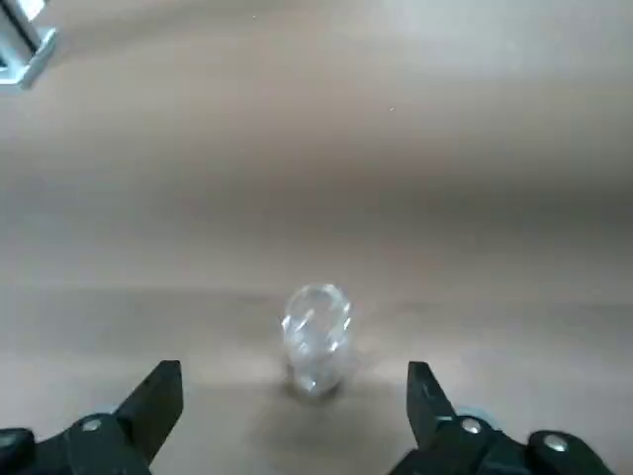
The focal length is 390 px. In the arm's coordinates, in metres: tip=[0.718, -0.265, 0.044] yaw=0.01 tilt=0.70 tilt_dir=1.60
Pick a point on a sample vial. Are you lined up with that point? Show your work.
Sample vial: pixel (316, 338)
Spot straight below the gripper: (304, 389)
Error right in the picture ≈ 0.006 m
Error up in the picture ≈ 0.026 m
Picture right, in the arm's axes = (cos(yaw), sin(yaw)) = (cos(0.01), sin(0.01)) = (1.000, 0.010)
Picture up, in the arm's axes = (-sin(yaw), cos(yaw)) = (-0.010, 1.000)
Move = error right × picture right + error up × picture up = 0.006 × (1.000, 0.010) + 0.026 × (-0.010, 1.000) = (0.006, 0.026) m
Goal = tip + move = (0.718, -0.265) + (0.006, 0.026) = (0.724, -0.239) m
Length of the move = √(0.006² + 0.026²) = 0.027 m
Lined up (within 0.02 m)? 0.027 ≥ 0.02, so no
